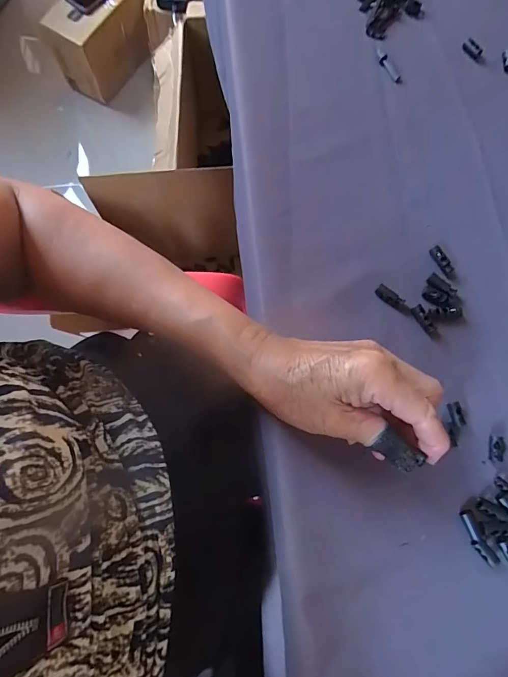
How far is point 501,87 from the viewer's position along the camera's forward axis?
0.38 meters

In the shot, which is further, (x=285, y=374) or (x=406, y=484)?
(x=406, y=484)

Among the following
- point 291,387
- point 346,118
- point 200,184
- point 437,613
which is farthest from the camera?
point 200,184

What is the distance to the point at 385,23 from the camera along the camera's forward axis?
0.39m

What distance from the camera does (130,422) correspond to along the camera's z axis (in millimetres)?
281

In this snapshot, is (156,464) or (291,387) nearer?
(291,387)

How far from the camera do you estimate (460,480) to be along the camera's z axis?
29.0 centimetres

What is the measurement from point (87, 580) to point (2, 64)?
156.8 cm

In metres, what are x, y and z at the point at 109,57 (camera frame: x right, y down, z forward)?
(-0.370, -0.720, 1.017)

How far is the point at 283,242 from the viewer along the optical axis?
33.6cm

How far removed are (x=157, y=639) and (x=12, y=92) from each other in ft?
5.48

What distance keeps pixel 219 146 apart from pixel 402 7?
67.3 centimetres

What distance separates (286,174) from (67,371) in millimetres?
245

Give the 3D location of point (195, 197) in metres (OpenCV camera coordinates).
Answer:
(-0.096, -0.230, 0.648)

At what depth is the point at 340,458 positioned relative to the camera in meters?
0.29

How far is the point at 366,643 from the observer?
262 mm

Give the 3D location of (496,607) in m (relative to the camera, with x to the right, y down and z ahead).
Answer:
(0.162, 0.179, 0.265)

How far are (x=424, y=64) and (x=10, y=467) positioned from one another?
18.37 inches

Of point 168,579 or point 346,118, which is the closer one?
point 168,579

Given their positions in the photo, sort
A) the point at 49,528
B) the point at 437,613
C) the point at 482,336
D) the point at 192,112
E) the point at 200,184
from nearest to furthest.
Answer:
the point at 49,528 → the point at 437,613 → the point at 482,336 → the point at 200,184 → the point at 192,112

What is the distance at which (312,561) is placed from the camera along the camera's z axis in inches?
11.05

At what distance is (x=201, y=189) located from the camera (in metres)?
0.63

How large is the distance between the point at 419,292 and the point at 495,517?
0.564 ft
